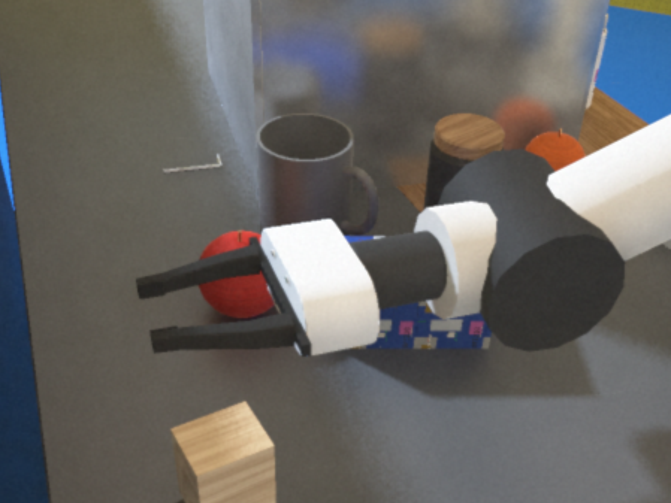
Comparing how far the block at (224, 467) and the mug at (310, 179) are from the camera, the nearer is the block.
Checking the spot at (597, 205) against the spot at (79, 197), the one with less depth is the spot at (597, 205).
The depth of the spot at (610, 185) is 22.8in.
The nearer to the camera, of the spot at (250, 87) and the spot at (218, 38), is the spot at (250, 87).
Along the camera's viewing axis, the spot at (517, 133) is 38.0in out.
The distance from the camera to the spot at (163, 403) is 27.6in.
